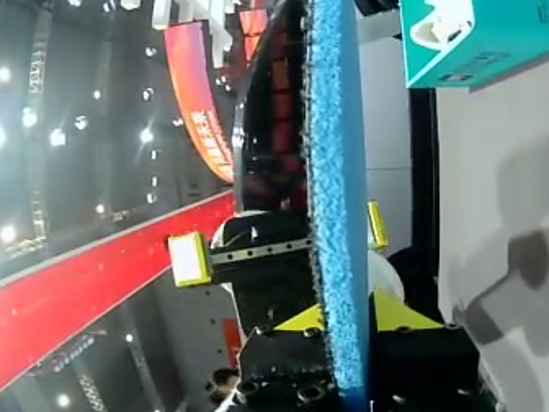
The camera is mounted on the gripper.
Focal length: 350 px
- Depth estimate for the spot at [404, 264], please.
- 253 cm from the camera.
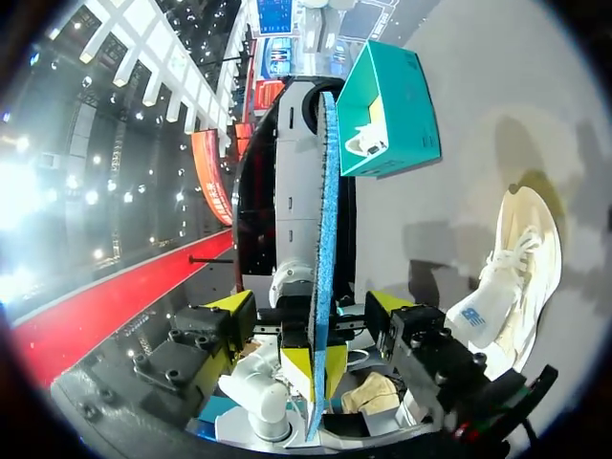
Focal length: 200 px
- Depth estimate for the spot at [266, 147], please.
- 264 cm from the camera.
